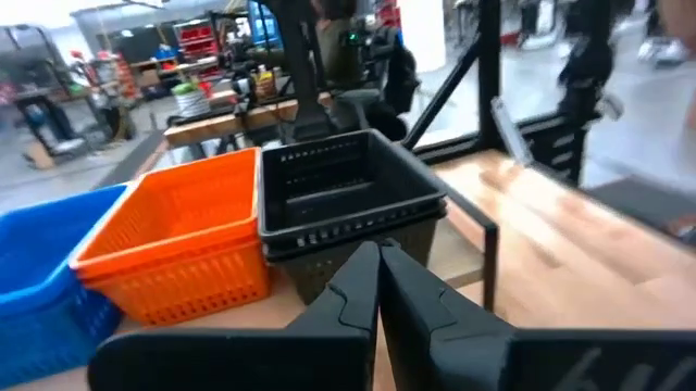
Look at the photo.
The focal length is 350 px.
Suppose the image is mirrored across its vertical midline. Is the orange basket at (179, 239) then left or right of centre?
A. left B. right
B.
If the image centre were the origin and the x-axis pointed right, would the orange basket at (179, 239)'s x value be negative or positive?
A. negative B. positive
A.
